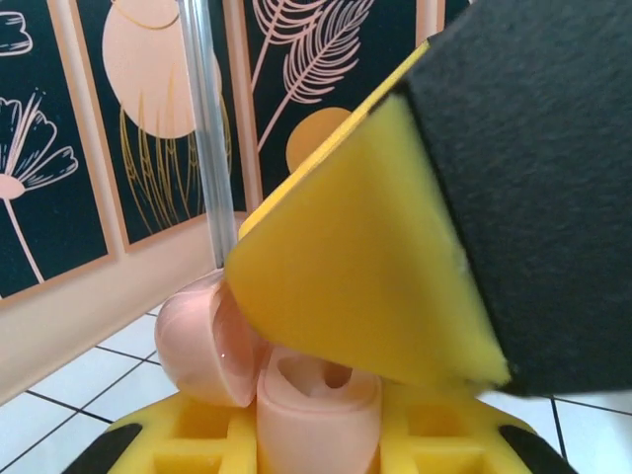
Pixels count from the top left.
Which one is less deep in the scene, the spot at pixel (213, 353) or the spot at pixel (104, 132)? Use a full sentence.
Of the spot at pixel (213, 353) and the spot at pixel (104, 132), nearest the camera position is the spot at pixel (213, 353).

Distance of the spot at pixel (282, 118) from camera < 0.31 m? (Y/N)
N

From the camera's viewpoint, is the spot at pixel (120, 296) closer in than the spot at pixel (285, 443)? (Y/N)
N

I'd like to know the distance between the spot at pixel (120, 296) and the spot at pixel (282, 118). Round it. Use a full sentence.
In the real scene, the spot at pixel (120, 296) and the spot at pixel (282, 118) are separated by 0.43 m, point to point.

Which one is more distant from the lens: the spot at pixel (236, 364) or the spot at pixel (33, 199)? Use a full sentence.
Of the spot at pixel (236, 364) and the spot at pixel (33, 199), the one farther from the camera is the spot at pixel (33, 199).

